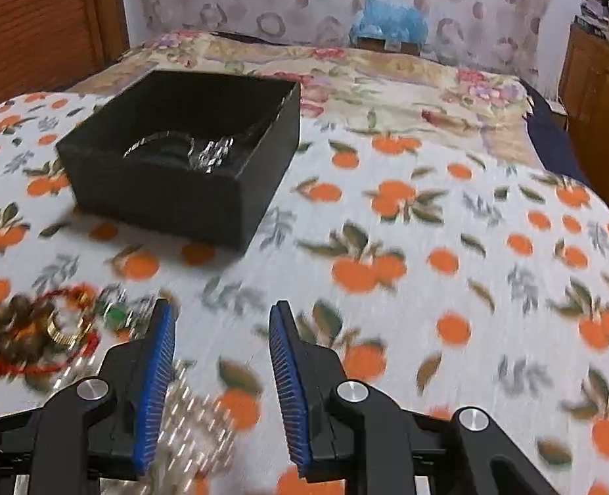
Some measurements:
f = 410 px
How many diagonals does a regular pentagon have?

Five diagonals

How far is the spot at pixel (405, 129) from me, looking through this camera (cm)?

The depth is 96.0 centimeters.

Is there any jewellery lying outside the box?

Yes, some beaded jewellery is lying on the cloth near the gripper.

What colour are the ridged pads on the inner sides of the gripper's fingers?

The ridged pads are blue.

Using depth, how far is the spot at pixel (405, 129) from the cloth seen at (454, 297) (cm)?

I'd say 82.0 centimeters.

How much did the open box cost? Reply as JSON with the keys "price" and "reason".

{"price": null, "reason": "The photo can't show what the box cost."}

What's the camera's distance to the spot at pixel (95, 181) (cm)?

About 22.5 centimeters.

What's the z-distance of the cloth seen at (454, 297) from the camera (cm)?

22.3 centimeters, roughly.

